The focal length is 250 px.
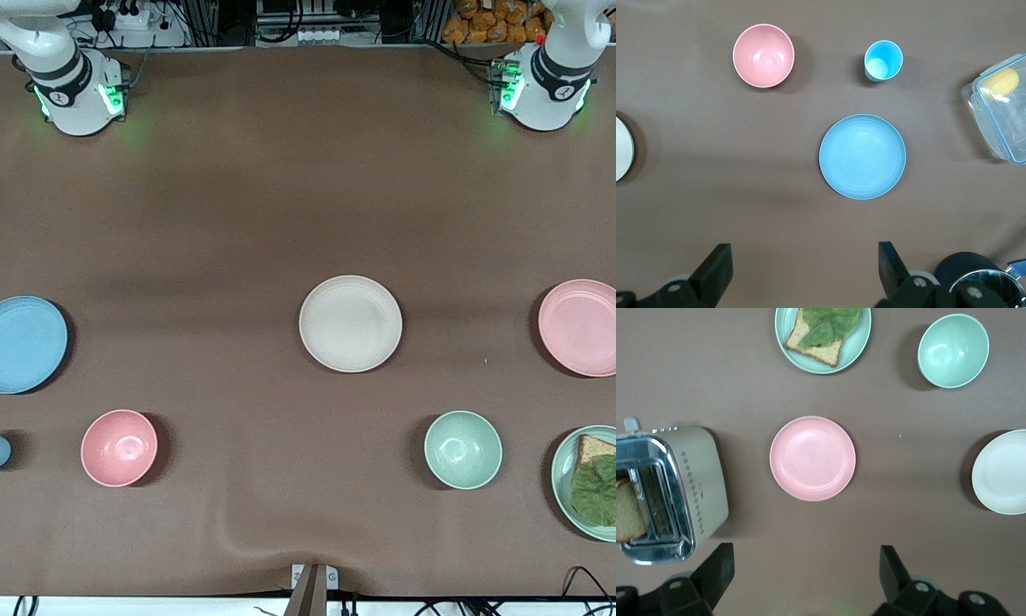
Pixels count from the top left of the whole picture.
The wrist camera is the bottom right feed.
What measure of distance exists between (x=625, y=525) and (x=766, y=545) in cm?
31.3

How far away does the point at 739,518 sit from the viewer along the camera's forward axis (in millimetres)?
640

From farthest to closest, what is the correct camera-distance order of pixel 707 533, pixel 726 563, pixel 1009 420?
pixel 1009 420, pixel 707 533, pixel 726 563

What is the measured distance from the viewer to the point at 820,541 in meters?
0.643

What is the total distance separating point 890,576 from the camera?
0.407 ft

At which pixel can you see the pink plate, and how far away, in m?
(812, 457), 0.596 m

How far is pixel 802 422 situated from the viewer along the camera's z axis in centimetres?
57.5

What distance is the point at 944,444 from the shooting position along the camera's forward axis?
0.572 metres

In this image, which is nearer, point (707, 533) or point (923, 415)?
point (707, 533)

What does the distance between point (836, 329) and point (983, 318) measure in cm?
30.8

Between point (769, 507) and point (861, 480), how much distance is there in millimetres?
240

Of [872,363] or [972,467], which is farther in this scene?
[972,467]

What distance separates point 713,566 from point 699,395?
0.554 meters

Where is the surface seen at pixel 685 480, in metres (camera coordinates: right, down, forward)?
(-0.253, 0.030, 0.452)

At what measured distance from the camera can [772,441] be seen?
594mm

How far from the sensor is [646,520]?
0.463 m

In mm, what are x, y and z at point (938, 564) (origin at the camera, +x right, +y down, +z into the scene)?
(299, 257, 638)

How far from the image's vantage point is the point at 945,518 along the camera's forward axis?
2.001 feet
